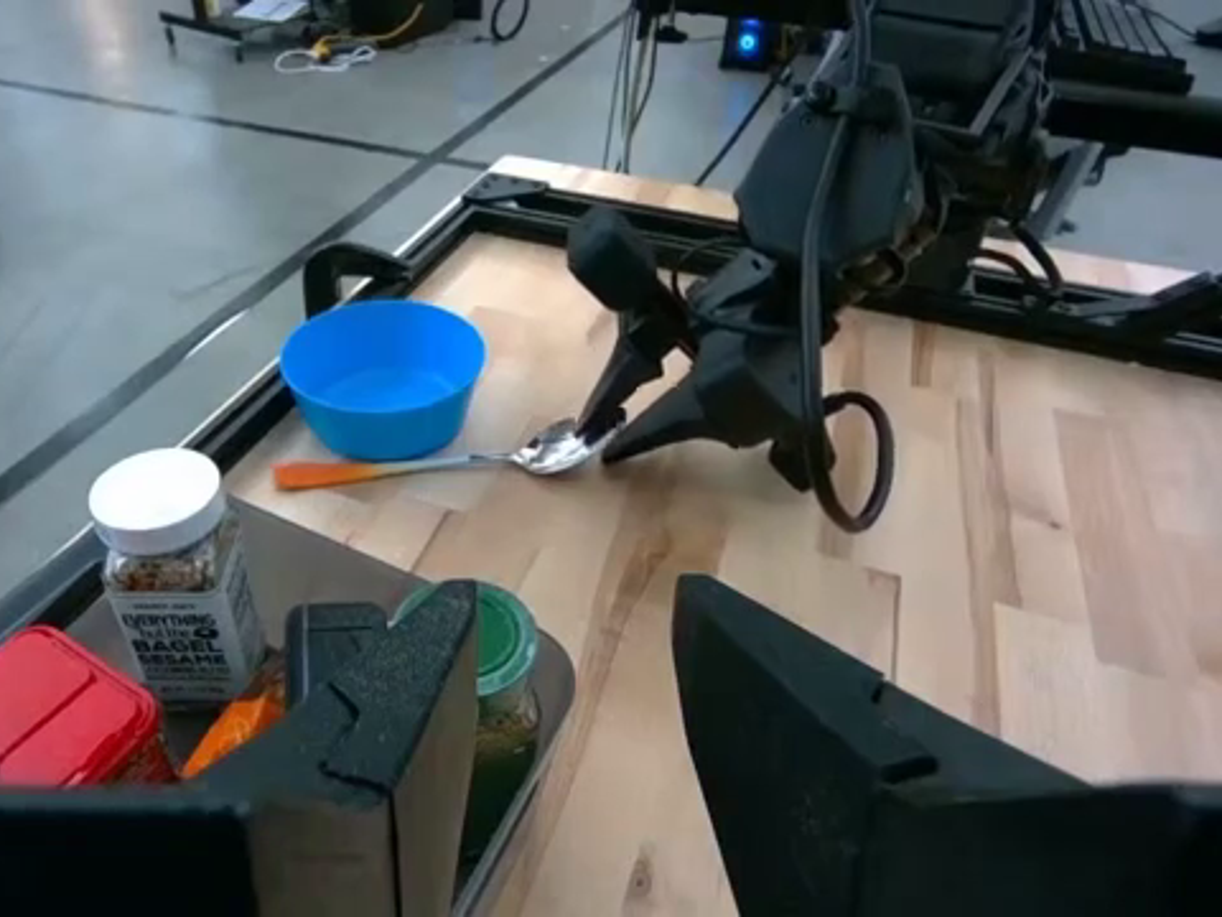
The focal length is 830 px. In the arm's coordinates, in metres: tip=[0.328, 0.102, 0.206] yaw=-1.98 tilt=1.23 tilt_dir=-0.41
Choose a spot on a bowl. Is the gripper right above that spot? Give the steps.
Bowl: at (385, 373)
Spot straight below the gripper: below the image
Offset right in the image ≈ -0.084 m
Offset up in the image ≈ 0.374 m
Image right, in the arm's axes = (cos(yaw), sin(yaw)) = (cos(-1.98), sin(-1.98)) = (-0.398, -0.917)
Image up, in the arm's axes = (-sin(yaw), cos(yaw)) = (0.917, -0.398)
Move = offset right * image right + offset up * image up = -0.084 * (-0.398, -0.917) + 0.374 * (0.917, -0.398) = (0.376, -0.072) m
Goal = tip + move = (0.328, 0.102) + (0.376, -0.072) = (0.704, 0.030) m
Length of the move = sqrt(0.376^2 + (-0.072)^2) = 0.383 m
Lined up (within 0.02 m)? 0.383 >= 0.02, so no
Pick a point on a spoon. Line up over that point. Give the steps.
Spoon: at (558, 454)
Spot straight below the gripper: below the image
Offset right in the image ≈ 0.023 m
Offset up in the image ≈ 0.298 m
Image right, in the arm's axes = (cos(yaw), sin(yaw)) = (cos(-1.98), sin(-1.98)) = (-0.398, -0.917)
Image up, in the arm's axes = (-sin(yaw), cos(yaw)) = (0.917, -0.398)
Move = offset right * image right + offset up * image up = 0.023 * (-0.398, -0.917) + 0.298 * (0.917, -0.398) = (0.264, -0.140) m
Goal = tip + move = (0.328, 0.102) + (0.264, -0.140) = (0.592, -0.038) m
Length of the move = sqrt(0.264^2 + (-0.140)^2) = 0.299 m
Already lined up (within 0.02 m)? 0.299 >= 0.02, so no
